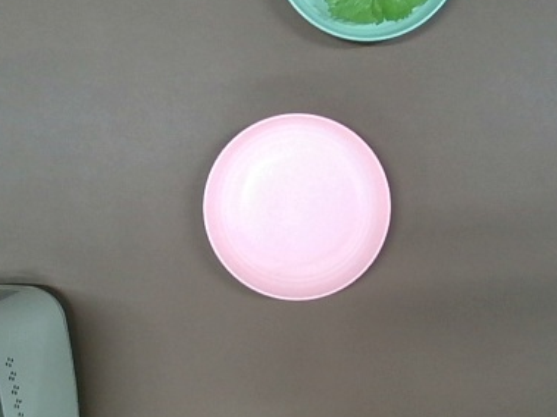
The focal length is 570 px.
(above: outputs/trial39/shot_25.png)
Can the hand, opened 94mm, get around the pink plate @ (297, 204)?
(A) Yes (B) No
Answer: B
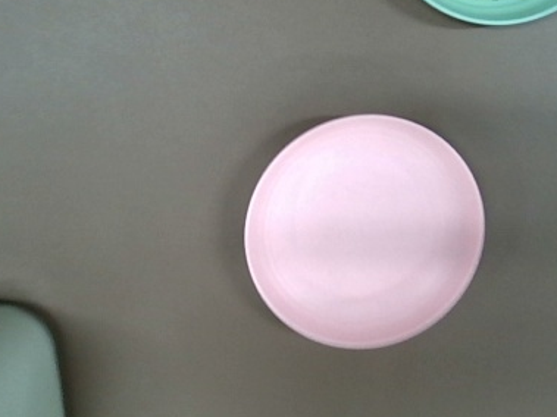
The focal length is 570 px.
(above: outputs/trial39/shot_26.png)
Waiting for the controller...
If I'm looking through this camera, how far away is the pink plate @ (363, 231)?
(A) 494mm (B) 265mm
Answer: A
